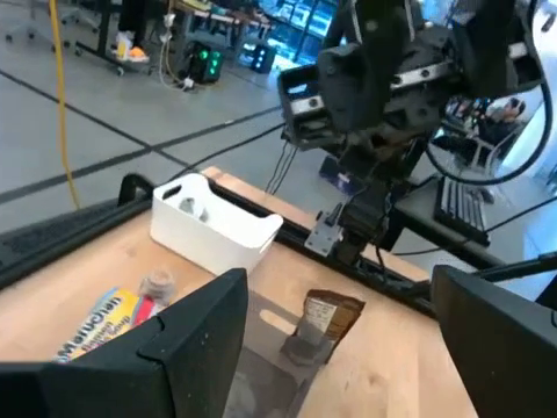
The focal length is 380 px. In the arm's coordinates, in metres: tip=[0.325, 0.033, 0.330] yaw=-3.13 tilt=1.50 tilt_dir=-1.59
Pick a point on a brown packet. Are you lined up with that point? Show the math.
Brown packet: at (331, 312)
Where the gripper would land if it went straight down: below the image
Offset right in the image ≈ 0.115 m
Offset up in the image ≈ 0.293 m
Image right, in the arm's axes = (cos(yaw), sin(yaw)) = (cos(-3.13), sin(-3.13)) = (-1.000, -0.012)
Image up, in the arm's axes = (-sin(yaw), cos(yaw)) = (0.012, -1.000)
Move = offset right × image right + offset up × image up = 0.115 × (-1.000, -0.012) + 0.293 × (0.012, -1.000) = (-0.111, -0.294) m
Target = tip + move = (0.325, 0.033) + (-0.111, -0.294) = (0.214, -0.261) m
Distance to move = √((-0.111)² + (-0.294)²) = 0.314 m
Lined up (within 0.02 m)? 0.314 ≥ 0.02, so no
